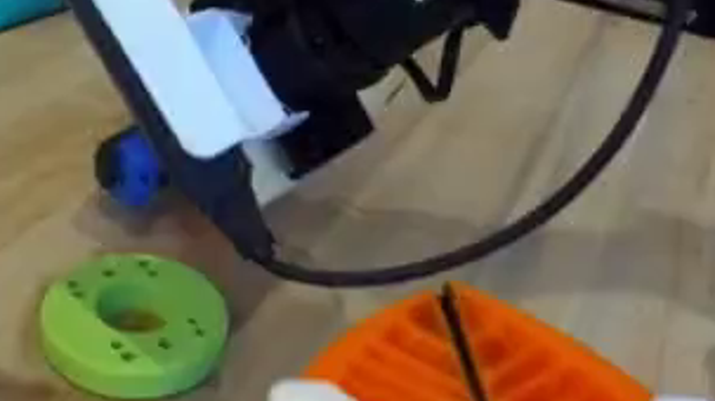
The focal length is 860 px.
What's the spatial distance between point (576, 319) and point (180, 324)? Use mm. approximately 221 mm
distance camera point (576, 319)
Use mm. approximately 485 mm
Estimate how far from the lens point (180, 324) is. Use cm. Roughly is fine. approximately 39 cm
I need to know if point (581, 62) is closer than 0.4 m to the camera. no
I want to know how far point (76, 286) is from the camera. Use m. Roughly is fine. approximately 0.40 m
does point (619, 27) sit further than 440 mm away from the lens yes
